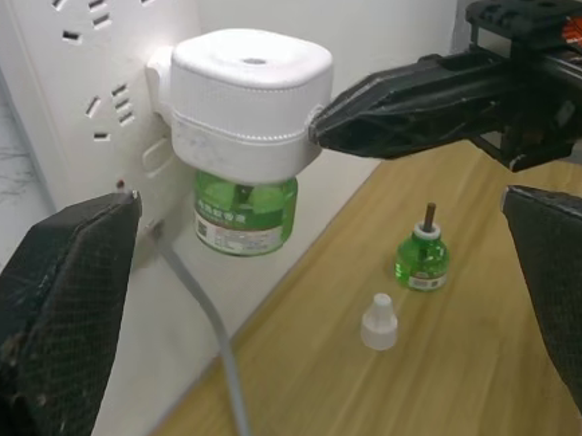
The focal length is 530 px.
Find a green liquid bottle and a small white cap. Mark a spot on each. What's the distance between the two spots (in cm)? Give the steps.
Green liquid bottle: at (239, 220), depth ~ 19.1 cm
Small white cap: at (380, 322), depth ~ 40.1 cm
Offset across the image ~ 13.5 cm
Depth offset = 40.1 - 19.1 = 21.0 cm
Total distance = sqrt(offset across the image**2 + depth offset**2) = sqrt(13.5**2 + 21.0**2) = 25.0 cm
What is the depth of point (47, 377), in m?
0.06
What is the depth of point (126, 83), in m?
0.21
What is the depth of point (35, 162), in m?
0.20
